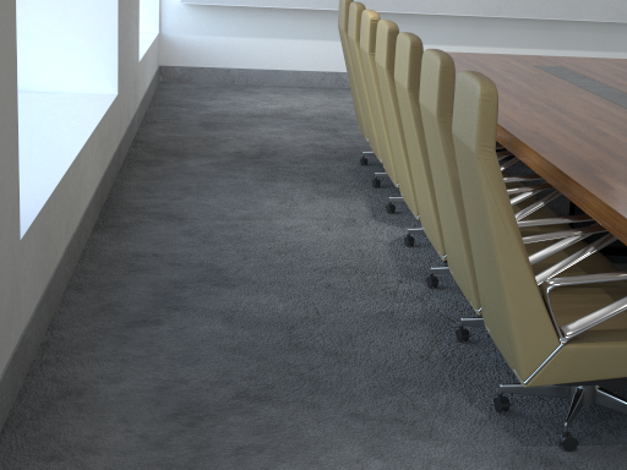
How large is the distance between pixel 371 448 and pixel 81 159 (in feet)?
9.72

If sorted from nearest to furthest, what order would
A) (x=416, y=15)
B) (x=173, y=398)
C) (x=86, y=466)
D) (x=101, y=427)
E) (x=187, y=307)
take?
(x=86, y=466) → (x=101, y=427) → (x=173, y=398) → (x=187, y=307) → (x=416, y=15)

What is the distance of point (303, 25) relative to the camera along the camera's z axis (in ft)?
43.5

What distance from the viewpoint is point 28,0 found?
812 cm

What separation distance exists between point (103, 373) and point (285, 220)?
2.72 metres

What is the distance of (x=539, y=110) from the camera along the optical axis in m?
6.59

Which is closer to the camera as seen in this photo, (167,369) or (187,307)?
(167,369)

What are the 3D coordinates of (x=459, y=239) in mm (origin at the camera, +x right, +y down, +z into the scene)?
(651, 19, 4811)

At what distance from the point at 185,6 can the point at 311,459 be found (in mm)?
9829

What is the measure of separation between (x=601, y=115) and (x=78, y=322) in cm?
332

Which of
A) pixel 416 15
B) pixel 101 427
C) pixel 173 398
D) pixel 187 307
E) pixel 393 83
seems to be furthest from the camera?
pixel 416 15

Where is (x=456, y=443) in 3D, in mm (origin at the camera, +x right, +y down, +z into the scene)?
(553, 805, 4225)

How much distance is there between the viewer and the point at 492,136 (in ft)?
12.9

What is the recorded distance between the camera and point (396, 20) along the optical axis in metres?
13.3

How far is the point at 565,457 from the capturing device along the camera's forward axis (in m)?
4.15

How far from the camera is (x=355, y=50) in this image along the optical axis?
25.6 ft

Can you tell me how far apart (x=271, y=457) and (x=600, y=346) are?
129 cm

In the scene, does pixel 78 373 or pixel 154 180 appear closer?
pixel 78 373

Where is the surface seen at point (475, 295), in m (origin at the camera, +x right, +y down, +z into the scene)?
(0.72, 0.27, 4.81)

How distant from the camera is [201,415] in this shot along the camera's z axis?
4.39 metres

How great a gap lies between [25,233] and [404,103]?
6.84ft

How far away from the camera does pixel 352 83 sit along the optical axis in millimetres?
8822

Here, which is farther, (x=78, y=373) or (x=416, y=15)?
(x=416, y=15)
